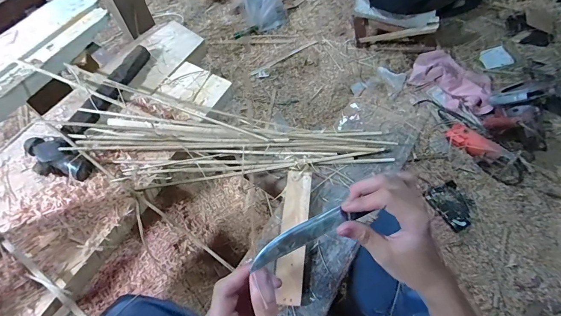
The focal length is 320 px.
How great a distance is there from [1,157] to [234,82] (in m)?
0.84

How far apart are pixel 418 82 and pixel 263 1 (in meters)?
0.71

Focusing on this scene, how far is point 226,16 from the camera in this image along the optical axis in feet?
4.95

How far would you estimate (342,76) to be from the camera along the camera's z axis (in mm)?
1319

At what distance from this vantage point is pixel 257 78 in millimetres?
1301

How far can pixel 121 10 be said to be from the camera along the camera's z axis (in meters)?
1.11

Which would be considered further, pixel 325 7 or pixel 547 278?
pixel 325 7

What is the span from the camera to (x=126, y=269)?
34.10 inches

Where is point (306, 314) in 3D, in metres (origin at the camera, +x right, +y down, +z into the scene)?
(0.033, 0.197, 0.404)

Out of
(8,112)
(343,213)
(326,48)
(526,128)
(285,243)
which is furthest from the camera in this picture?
(326,48)

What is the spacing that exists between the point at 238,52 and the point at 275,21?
8.77 inches

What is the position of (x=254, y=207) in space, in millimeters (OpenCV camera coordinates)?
(-81, 154, 1009)

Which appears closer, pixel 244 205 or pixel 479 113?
pixel 244 205

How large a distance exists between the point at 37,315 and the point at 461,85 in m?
1.44

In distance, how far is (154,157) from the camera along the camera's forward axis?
20.89 inches

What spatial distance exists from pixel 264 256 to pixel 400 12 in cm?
125.2

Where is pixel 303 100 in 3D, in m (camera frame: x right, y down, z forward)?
(0.089, -0.219, 1.244)

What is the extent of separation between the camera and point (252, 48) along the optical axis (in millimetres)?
1401

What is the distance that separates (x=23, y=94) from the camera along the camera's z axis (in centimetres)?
62.1

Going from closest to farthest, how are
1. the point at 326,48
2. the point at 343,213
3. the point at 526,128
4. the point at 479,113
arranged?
1. the point at 343,213
2. the point at 526,128
3. the point at 479,113
4. the point at 326,48

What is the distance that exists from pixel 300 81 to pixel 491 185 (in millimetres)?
773

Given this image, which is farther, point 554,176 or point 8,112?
point 554,176

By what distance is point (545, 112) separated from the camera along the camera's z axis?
3.674 ft
